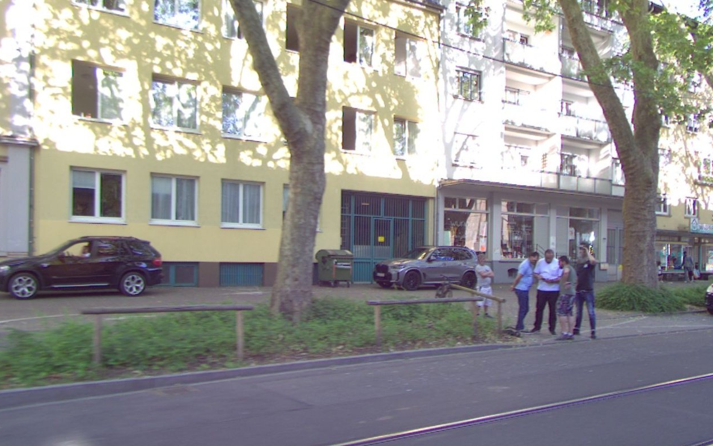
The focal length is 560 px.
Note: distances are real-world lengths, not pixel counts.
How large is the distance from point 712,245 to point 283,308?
42.4 m

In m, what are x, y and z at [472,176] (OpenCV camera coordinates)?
(5.24, -2.01, 25.83)

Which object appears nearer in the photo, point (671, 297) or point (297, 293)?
point (297, 293)

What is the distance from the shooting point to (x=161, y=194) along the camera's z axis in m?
20.2

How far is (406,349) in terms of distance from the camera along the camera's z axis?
9.08 m

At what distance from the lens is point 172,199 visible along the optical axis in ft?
66.7

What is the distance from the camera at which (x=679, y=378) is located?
7205mm

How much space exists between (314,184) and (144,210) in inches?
427

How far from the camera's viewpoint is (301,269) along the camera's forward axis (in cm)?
1085

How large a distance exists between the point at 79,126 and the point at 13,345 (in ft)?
43.3

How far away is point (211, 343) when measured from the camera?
26.2 ft

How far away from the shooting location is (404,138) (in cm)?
2619

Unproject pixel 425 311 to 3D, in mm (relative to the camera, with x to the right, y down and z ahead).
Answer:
(1602, 1986, 13083)

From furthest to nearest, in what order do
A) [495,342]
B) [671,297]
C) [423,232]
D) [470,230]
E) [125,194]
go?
[470,230] → [423,232] → [125,194] → [671,297] → [495,342]

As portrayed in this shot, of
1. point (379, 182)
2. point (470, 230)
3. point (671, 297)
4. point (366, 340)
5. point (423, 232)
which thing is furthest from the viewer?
point (470, 230)

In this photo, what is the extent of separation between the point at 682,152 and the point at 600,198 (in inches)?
380

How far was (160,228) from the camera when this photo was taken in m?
19.8

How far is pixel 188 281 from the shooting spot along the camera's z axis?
20.5 meters

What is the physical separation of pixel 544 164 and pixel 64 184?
23805 millimetres

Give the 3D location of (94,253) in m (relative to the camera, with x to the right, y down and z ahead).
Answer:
(-7.72, 0.86, 16.09)

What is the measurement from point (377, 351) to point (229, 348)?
2316 millimetres

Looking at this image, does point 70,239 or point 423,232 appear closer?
point 70,239

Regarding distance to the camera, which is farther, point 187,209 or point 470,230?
point 470,230
